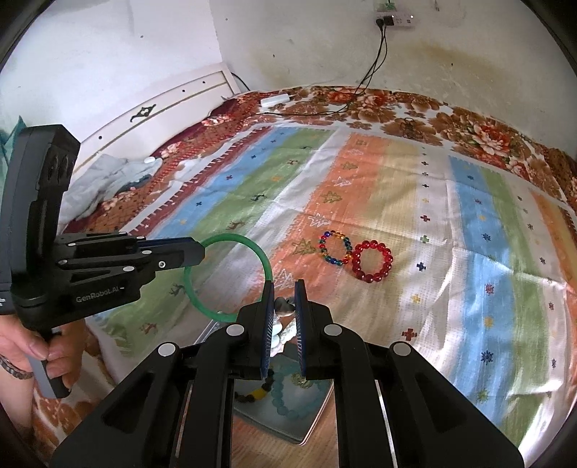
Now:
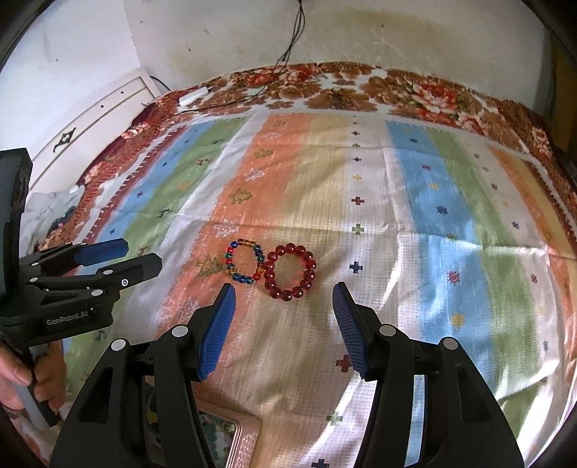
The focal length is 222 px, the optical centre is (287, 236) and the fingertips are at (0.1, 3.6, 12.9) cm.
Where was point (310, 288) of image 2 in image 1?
[387, 276]
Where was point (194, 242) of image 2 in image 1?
[290, 227]
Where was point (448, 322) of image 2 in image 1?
[481, 321]
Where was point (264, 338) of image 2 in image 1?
[347, 309]
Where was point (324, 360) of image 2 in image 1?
[392, 332]
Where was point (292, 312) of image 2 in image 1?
[371, 292]
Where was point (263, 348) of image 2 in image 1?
[346, 317]
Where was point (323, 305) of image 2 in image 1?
[396, 290]
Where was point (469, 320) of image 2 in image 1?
[497, 324]
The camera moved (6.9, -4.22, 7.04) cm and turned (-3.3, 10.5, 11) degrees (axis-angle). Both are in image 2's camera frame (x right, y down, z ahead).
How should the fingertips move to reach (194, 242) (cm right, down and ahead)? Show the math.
In image 1: (290, 227)
Lens distortion: too large to triangulate
Depth ≈ 31.7 cm
Right of the camera ≈ -14.1 cm
Down from the camera ≈ 1.0 cm
Offset = (right, down, depth) - fingertips = (-14.1, 1.0, 31.7) - (0.1, 3.6, 12.9) = (-14.2, -2.6, 18.8) cm
If I closed now, would that point be between the fingertips? no
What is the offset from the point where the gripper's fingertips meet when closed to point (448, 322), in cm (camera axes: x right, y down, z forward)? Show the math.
In image 1: (481, 321)
Lens distortion: too large to triangulate
Depth ≈ 19.5 cm
Right of the camera ≈ 18.8 cm
Down from the camera ≈ 10.1 cm
Offset = (right, down, depth) - fingertips = (18.8, 10.1, 19.5) - (0.1, 3.6, 12.9) = (18.7, 6.5, 6.6) cm
If I closed now, would that point be between the fingertips? no
